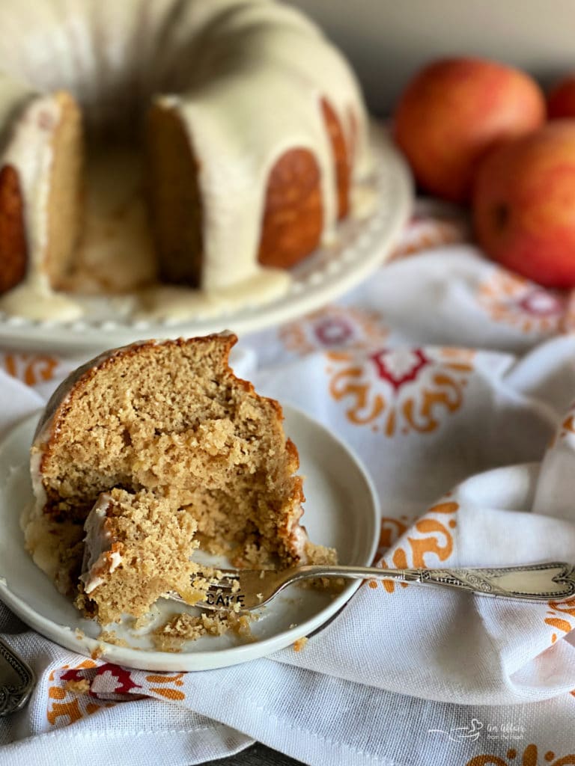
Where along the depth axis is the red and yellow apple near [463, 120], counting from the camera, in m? 0.69 m.
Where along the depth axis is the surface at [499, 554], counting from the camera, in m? 0.48 m.
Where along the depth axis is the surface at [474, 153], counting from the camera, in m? 0.70 m.
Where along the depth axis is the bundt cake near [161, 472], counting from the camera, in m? 0.45 m.
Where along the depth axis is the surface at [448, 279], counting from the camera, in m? 0.65 m.
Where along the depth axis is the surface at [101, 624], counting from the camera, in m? 0.43 m.
